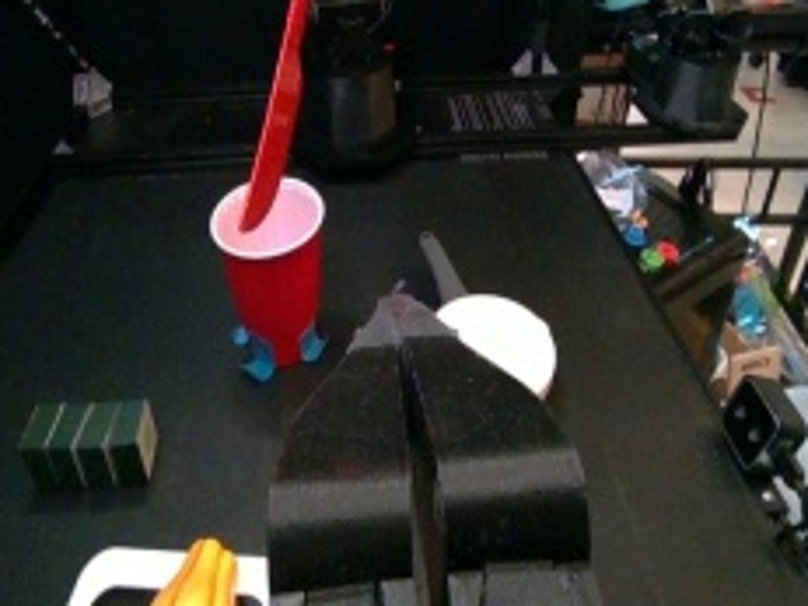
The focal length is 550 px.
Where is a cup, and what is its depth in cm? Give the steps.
Position in the image: (274, 271)
Edge pixels: (232, 287), (320, 264)
Apparent span = √((320 - 232)² + (287 - 264)²) = 91 px
Physical span ≈ 7.3 cm
Distance = focal length × physical span / apparent span = 550 × 7.3 / 91 = 44.1 cm
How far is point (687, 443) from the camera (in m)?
0.428
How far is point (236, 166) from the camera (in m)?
0.705
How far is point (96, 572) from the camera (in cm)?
34.9
